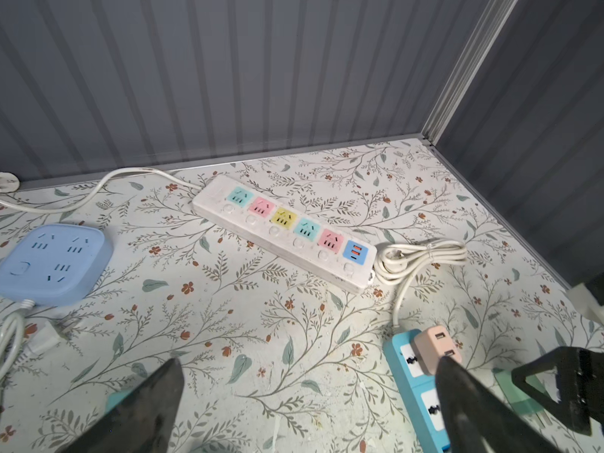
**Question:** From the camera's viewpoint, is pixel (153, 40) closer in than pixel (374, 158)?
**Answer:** yes

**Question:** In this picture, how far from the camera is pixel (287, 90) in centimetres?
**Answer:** It's 50.4 cm away.

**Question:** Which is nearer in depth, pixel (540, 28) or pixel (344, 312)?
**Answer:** Pixel (344, 312) is closer to the camera.

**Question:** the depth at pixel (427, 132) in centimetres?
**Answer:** It's roughly 72.7 cm from the lens.

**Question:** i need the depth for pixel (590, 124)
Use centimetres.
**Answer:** 43.0 cm.

